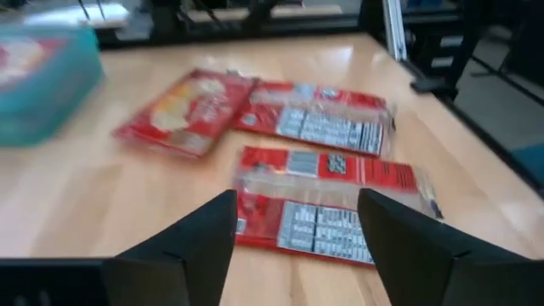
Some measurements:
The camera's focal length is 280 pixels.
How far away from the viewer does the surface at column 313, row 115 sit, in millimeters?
301
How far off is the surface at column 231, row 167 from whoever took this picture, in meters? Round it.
0.27
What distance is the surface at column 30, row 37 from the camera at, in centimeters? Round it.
36
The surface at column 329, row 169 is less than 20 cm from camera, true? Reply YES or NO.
NO
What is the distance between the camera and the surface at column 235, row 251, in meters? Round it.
0.21
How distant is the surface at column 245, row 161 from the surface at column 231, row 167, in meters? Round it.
0.02
